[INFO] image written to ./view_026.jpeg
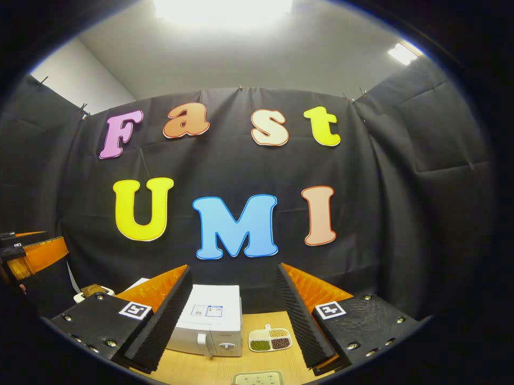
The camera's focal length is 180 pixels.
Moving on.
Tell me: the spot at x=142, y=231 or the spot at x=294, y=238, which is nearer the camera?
spot at x=142, y=231

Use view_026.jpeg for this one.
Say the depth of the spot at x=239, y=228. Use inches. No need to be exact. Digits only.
27

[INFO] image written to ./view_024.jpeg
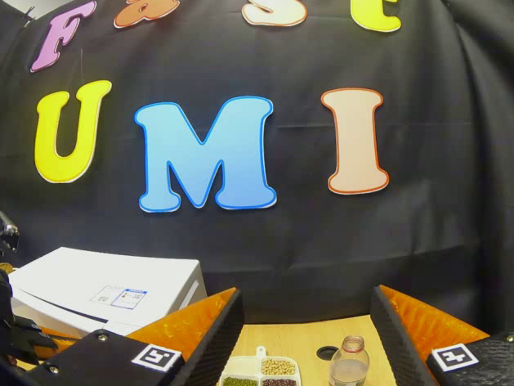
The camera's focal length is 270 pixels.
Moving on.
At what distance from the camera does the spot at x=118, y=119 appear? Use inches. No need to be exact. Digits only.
24

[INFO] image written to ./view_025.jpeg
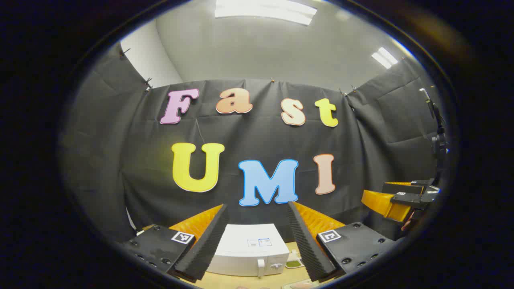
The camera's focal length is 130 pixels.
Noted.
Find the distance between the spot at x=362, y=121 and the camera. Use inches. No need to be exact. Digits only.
34

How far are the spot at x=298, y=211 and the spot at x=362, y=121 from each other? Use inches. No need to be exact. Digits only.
49

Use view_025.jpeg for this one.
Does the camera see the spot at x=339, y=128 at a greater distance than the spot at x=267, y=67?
no

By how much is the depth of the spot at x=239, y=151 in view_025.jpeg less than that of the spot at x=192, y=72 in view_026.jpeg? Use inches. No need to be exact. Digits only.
27

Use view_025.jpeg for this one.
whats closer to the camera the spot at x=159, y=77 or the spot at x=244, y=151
spot at x=244, y=151

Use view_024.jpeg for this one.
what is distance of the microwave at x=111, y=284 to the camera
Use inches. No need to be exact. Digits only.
16

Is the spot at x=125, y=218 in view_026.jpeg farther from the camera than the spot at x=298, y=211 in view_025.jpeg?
yes

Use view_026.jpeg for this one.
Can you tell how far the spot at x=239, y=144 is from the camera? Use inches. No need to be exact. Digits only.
30

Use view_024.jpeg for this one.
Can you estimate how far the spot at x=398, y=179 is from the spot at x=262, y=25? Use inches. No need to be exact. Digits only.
24

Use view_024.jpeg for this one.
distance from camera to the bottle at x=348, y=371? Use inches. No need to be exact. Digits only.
11

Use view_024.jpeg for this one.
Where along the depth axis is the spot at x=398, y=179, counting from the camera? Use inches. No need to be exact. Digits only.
24

